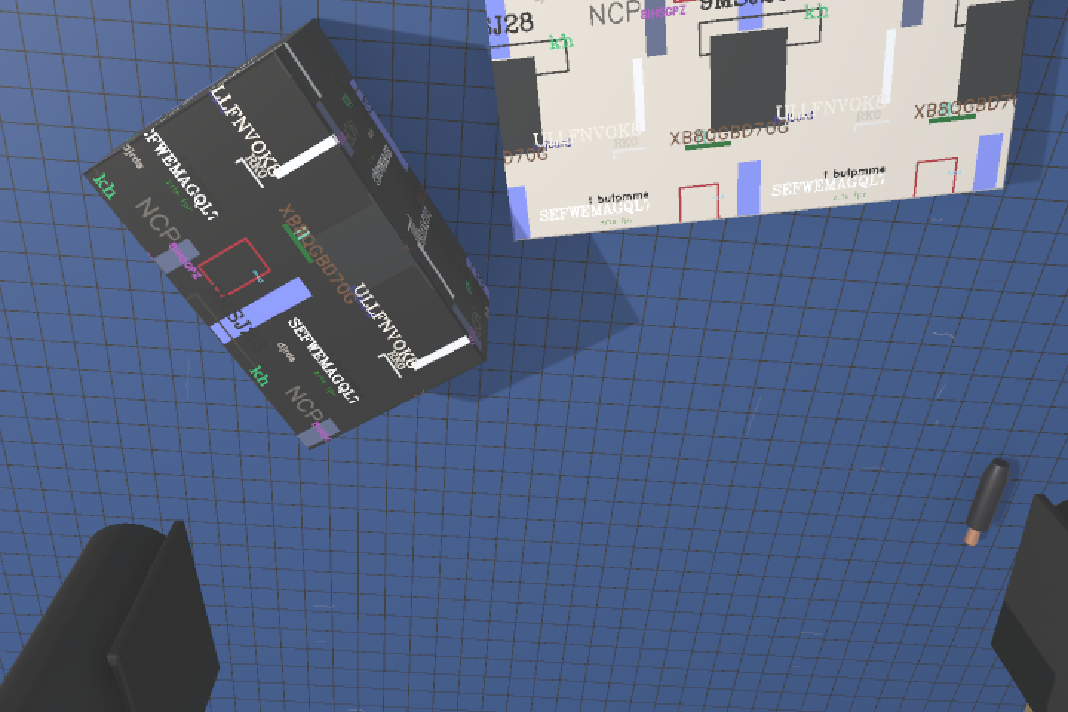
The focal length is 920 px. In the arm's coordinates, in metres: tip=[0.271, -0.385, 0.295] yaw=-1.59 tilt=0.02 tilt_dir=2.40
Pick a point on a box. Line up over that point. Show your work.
Box: pixel (301, 239)
Where the gripper would land: (543, 104)
Error right in the picture ≈ -0.080 m
Error up in the picture ≈ -0.034 m
Picture right, in the arm's axes = (cos(yaw), sin(yaw)) = (cos(-1.59), sin(-1.59)) = (-0.019, -1.000)
Picture up, in the arm's axes = (-sin(yaw), cos(yaw)) = (1.000, -0.019)
Move = error right * picture right + error up * picture up = -0.080 * (-0.019, -1.000) + (-0.034) * (1.000, -0.019) = (-0.032, 0.081) m
Goal = tip + move = (0.271, -0.385) + (-0.032, 0.081) = (0.239, -0.304) m
Length of the move = sqrt((-0.032)^2 + 0.081^2) = 0.087 m
Lined up before moving (within 0.02 m)? 0.087 >= 0.02, so no
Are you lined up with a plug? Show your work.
Plug: pixel (987, 500)
Where the gripper would land: (543, 104)
Error right in the picture ≈ 0.200 m
Error up in the picture ≈ -0.187 m
Picture right, in the arm's axes = (cos(yaw), sin(yaw)) = (cos(-1.59), sin(-1.59)) = (-0.019, -1.000)
Picture up, in the arm's axes = (-sin(yaw), cos(yaw)) = (1.000, -0.019)
Move = error right * picture right + error up * picture up = 0.200 * (-0.019, -1.000) + (-0.187) * (1.000, -0.019) = (-0.191, -0.196) m
Goal = tip + move = (0.271, -0.385) + (-0.191, -0.196) = (0.080, -0.581) m
Length of the move = sqrt((-0.191)^2 + (-0.196)^2) = 0.274 m
Lined up (within 0.02 m)? 0.274 >= 0.02, so no
